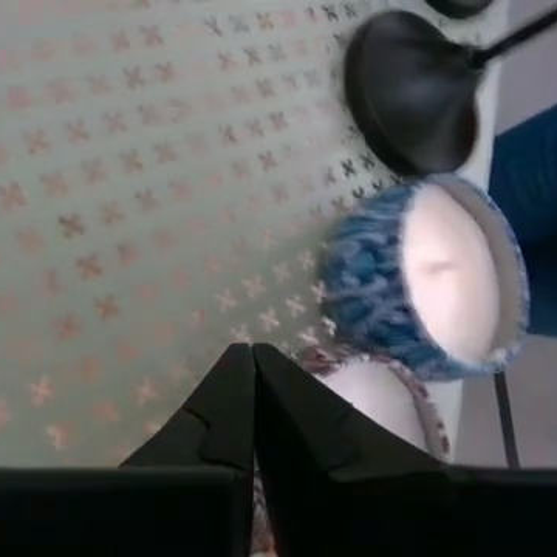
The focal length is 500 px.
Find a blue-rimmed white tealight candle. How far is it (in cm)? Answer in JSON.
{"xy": [423, 265], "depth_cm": 15.1}
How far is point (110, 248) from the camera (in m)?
0.149
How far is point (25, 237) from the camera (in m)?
0.140
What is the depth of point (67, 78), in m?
0.153
